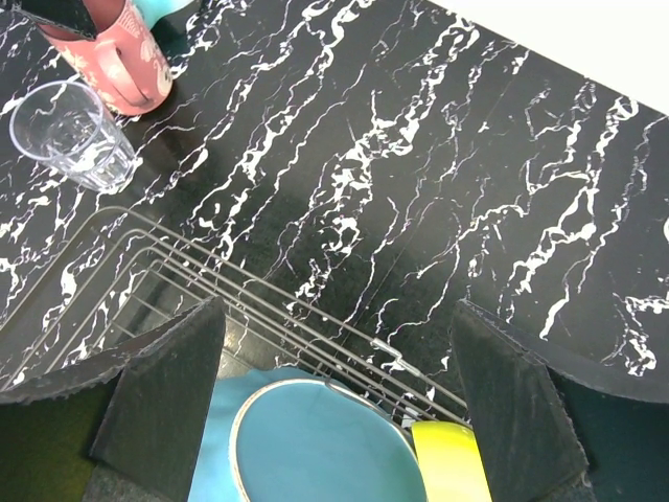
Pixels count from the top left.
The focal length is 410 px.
The yellow-green bowl at (450, 459) lies at roughly 258 mm from the camera.
The straight-line distance between the gripper tips and the pink mug at (121, 63) is 370 mm.
In the left-right direction, the yellow-green bowl at (450, 459) is displaced from the claw by 72 mm right.
